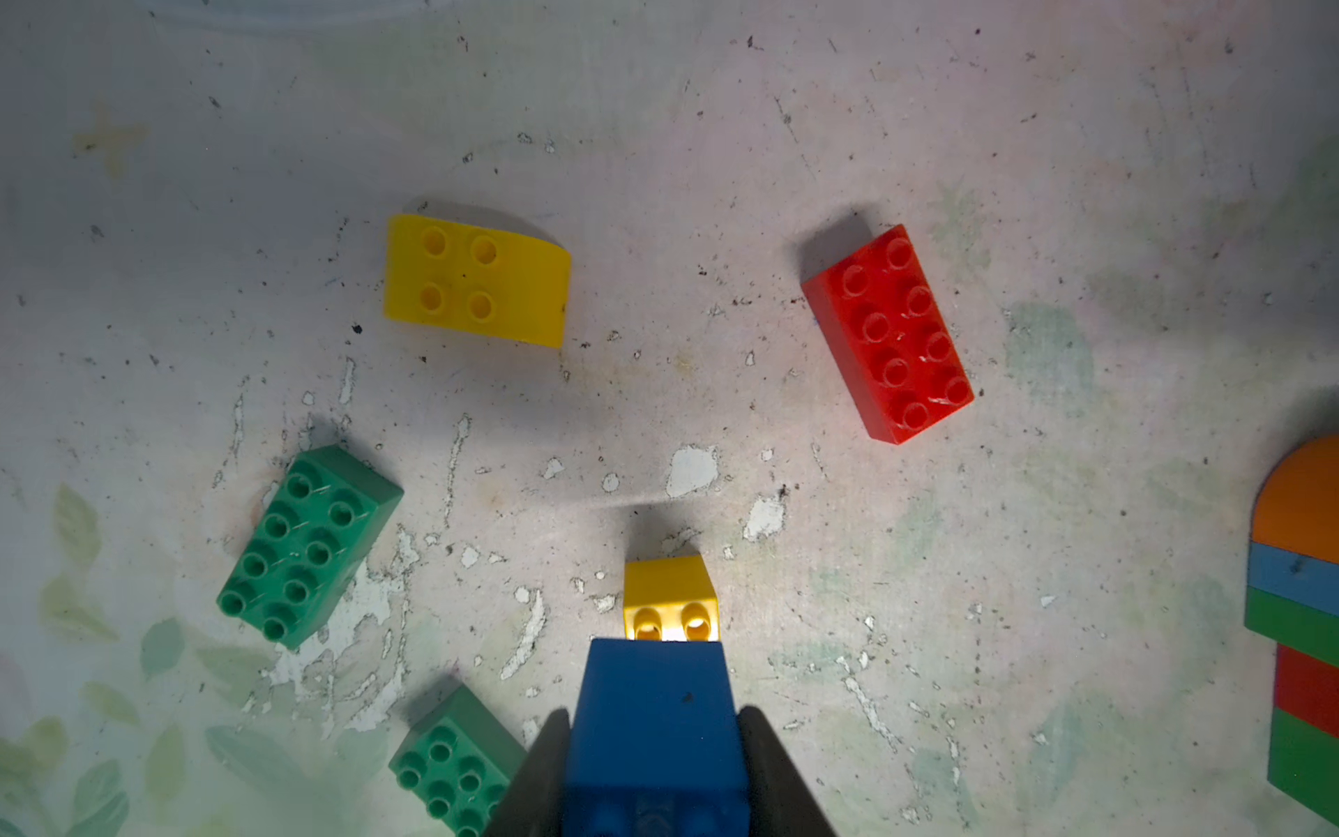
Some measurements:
1. How long is the yellow brick located at x=476, y=280 physically in mm?
roughly 60 millimetres
2. For this image, determine the depth of the yellow brick located at x=476, y=280. Report lengths in mm.
roughly 156 millimetres
3. Estimate the distance that separates the yellow brick located at x=476, y=280 and the blue brick located at x=657, y=777. Report lengths in mm.
roughly 143 millimetres
4. What's the distance to the blue brick located at x=657, y=777 from the camera position in mm?
roughly 74 millimetres
